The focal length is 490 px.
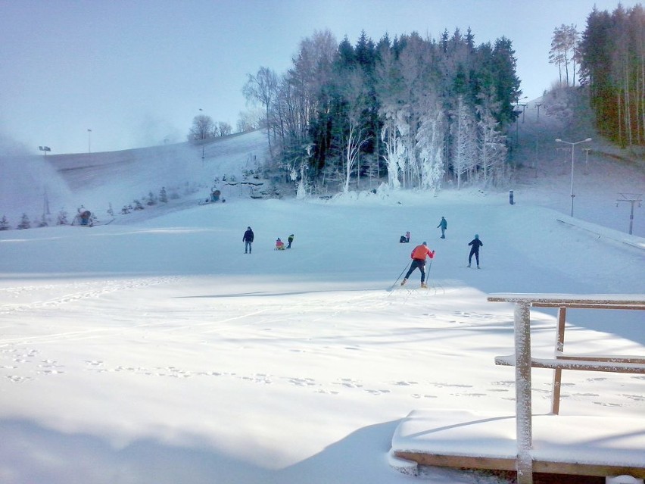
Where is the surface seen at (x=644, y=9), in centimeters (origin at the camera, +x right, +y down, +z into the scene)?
(2572, -1856, 3934)

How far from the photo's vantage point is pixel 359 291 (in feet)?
41.0

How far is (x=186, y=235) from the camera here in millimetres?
26031

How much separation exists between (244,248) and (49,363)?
18736 millimetres

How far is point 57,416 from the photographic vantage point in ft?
9.27

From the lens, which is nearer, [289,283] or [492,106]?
[289,283]

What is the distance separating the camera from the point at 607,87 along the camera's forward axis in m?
44.7

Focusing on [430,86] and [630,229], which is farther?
[430,86]

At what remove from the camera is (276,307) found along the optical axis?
9.67 meters

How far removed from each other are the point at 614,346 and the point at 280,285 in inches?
334

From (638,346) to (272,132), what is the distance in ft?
126

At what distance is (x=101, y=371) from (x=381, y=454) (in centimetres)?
243

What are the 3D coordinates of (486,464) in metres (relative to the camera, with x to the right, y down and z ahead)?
(0.77, 1.05, 2.33)

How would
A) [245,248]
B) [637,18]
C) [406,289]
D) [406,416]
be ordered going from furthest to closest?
[637,18]
[245,248]
[406,289]
[406,416]

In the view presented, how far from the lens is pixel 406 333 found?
7.27m

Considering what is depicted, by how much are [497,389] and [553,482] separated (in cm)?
202

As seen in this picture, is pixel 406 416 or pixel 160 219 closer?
pixel 406 416

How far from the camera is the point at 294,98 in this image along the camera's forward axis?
41625mm

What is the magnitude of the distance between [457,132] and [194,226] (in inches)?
933

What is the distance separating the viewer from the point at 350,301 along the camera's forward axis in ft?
35.4

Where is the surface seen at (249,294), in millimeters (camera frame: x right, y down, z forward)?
(-1765, 1262, 11906)

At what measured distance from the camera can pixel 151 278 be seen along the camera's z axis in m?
15.0

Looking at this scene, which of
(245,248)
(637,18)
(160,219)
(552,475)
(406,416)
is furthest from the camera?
(637,18)
